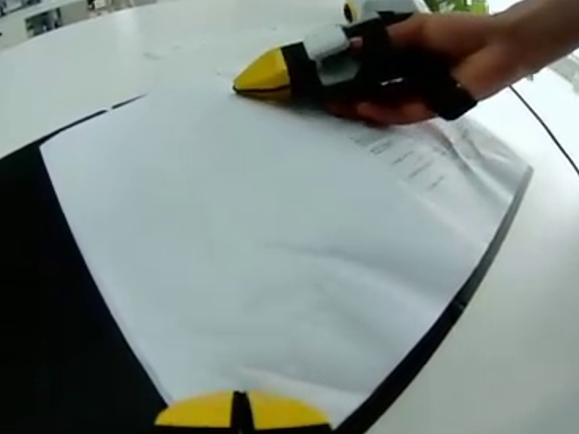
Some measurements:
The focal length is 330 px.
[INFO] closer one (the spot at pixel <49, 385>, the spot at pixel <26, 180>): the spot at pixel <49, 385>
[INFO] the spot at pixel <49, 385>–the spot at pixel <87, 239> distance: 86mm
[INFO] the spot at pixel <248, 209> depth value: 186mm
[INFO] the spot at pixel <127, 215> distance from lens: 174mm
